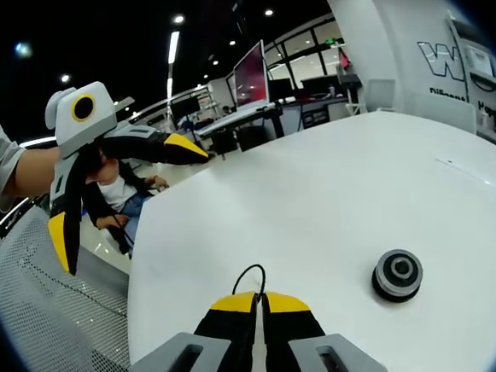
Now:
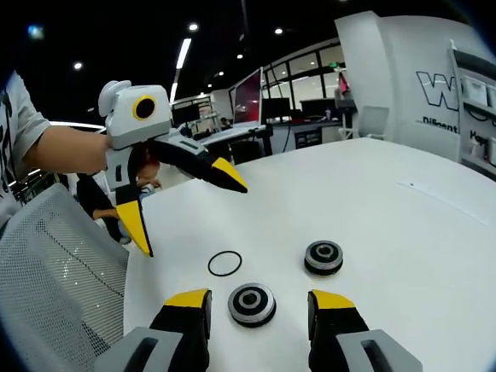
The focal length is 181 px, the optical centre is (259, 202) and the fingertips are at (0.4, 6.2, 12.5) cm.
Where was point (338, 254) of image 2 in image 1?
[418, 272]
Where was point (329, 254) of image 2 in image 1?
[408, 274]
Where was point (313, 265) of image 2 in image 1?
[385, 289]
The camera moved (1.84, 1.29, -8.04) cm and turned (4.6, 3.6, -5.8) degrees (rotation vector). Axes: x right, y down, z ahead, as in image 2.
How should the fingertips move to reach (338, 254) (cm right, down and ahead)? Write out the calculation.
Match in image 1: (418, 272)
Lens distortion: too large to triangulate
Estimated depth ≈ 17.4 cm
Right of the camera ≈ 8.4 cm
Down from the camera ≈ 5.6 cm
From the fingertips = (right, down, depth) - fingertips = (8.4, 5.6, 17.4) - (0.4, 6.2, 12.5) = (8.0, -0.6, 4.9) cm
If I closed now, would that point be between the fingertips? no
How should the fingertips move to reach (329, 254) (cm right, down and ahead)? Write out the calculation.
Match in image 1: (408, 274)
Lens distortion: too large to triangulate
Estimated depth ≈ 17.4 cm
Right of the camera ≈ 7.4 cm
Down from the camera ≈ 5.5 cm
From the fingertips = (right, down, depth) - fingertips = (7.4, 5.5, 17.4) - (0.4, 6.2, 12.5) = (7.0, -0.7, 4.9) cm
If I closed now, would that point be between the fingertips? no
